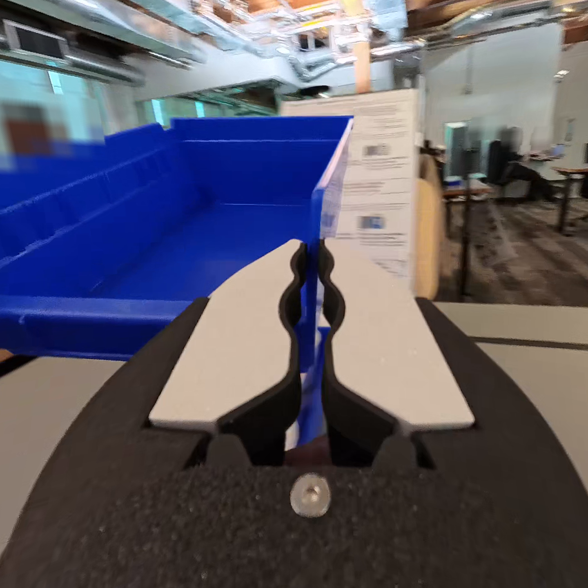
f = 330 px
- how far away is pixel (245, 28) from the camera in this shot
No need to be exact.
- Roughly 4.5 m
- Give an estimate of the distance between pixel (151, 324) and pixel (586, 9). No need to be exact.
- Roughly 6.3 m
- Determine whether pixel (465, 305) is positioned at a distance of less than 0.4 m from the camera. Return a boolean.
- False
